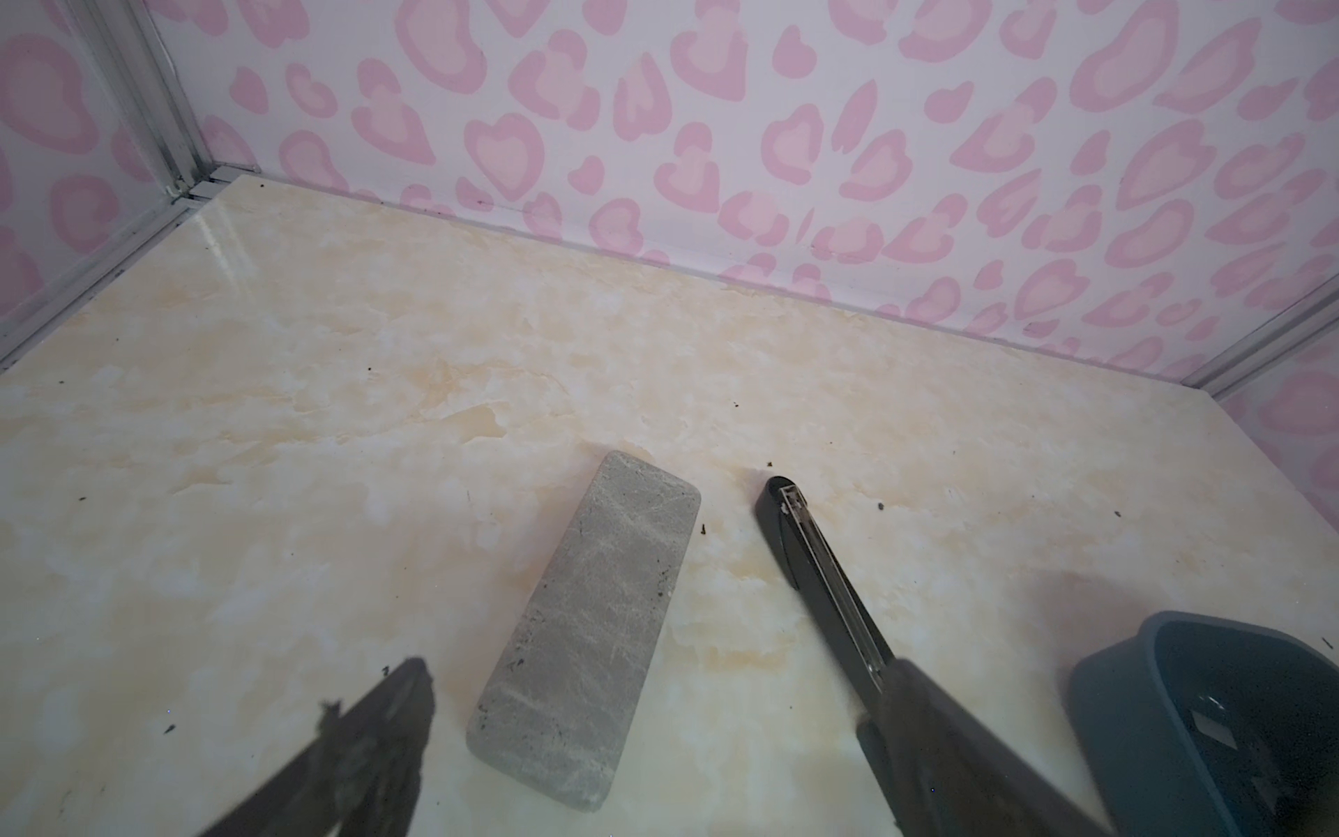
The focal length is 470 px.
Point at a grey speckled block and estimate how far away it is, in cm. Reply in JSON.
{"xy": [551, 722], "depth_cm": 20.2}
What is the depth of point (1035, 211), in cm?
47.4
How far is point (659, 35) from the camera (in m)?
0.379
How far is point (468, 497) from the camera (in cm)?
29.1
